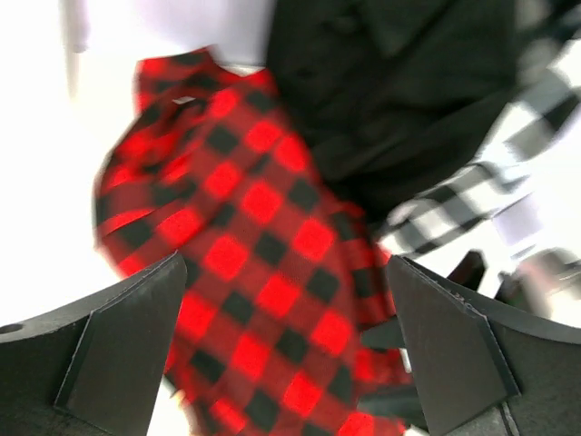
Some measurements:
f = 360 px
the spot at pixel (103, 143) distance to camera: 47.3 centimeters
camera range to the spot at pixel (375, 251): 47.3 centimeters
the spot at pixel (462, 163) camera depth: 33.6 centimeters
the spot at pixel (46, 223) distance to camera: 40.2 centimeters
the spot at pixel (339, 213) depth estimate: 46.6 centimeters
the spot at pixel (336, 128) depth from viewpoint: 46.5 centimeters
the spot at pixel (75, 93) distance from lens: 48.8 centimeters
